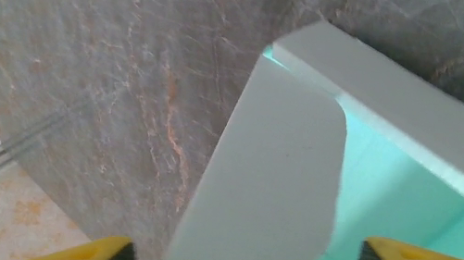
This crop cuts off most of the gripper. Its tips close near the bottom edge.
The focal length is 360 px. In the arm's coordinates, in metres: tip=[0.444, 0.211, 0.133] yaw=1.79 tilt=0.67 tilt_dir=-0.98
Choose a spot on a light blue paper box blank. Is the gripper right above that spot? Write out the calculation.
Light blue paper box blank: pixel (331, 159)
Going straight down, the gripper lands at: (319, 160)
Offset right in the picture ~ 0.002 m
Offset up in the picture ~ -0.001 m
Picture right, in the arm's axes = (cos(yaw), sin(yaw)) = (cos(1.79), sin(1.79)) = (-0.217, 0.976)
Picture up, in the arm's axes = (-sin(yaw), cos(yaw)) = (-0.976, -0.217)
Move = offset right * picture right + offset up * picture up = 0.002 * (-0.217, 0.976) + (-0.001) * (-0.976, -0.217) = (0.001, 0.002) m
Goal = tip + move = (0.444, 0.211) + (0.001, 0.002) = (0.445, 0.213) m
Length of the move = sqrt(0.001**2 + 0.002**2) = 0.002 m
Lined up (within 0.02 m)? 0.002 < 0.02, so yes
